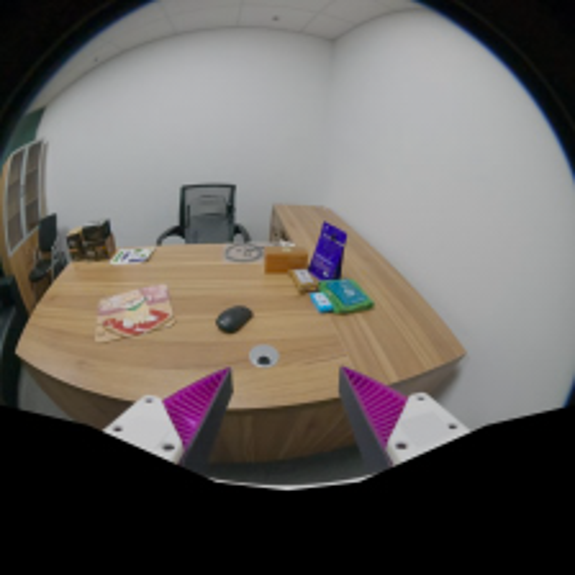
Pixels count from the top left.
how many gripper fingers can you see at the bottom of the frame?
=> two fingers
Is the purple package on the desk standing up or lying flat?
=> The purple package is standing upright, leaning back a bit.
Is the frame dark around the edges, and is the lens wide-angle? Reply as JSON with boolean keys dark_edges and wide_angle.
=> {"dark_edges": true, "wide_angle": true}
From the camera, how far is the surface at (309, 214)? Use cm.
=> Around 152.8 cm.
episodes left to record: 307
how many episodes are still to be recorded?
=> 307 episodes
